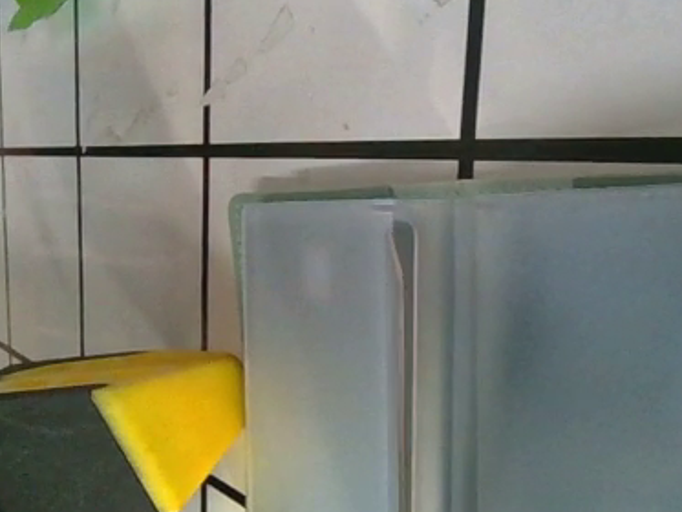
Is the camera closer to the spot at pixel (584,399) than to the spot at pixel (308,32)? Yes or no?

yes

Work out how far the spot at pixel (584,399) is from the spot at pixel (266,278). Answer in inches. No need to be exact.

3 inches

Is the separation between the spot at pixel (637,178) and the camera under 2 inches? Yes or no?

no

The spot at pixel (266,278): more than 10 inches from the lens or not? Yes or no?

no

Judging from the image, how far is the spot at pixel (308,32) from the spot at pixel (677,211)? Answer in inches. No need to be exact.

4 inches

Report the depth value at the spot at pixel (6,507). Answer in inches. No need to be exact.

6 inches

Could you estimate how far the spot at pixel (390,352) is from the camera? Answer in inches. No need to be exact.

5 inches

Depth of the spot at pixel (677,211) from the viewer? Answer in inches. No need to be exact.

4 inches

